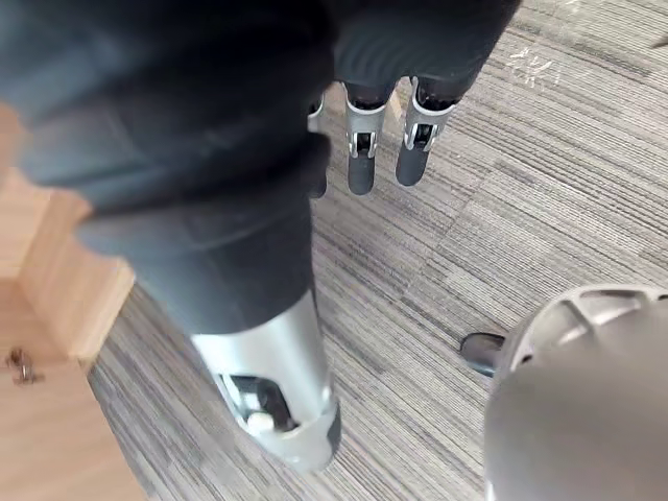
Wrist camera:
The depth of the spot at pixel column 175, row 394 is 80.1 centimetres.
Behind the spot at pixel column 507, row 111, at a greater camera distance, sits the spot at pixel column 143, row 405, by 31.0 centimetres.
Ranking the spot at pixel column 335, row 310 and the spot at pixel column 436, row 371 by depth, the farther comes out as the spot at pixel column 335, row 310.
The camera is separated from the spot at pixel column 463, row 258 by 54.1 centimetres.
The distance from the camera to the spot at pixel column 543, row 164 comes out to 51.0 centimetres.
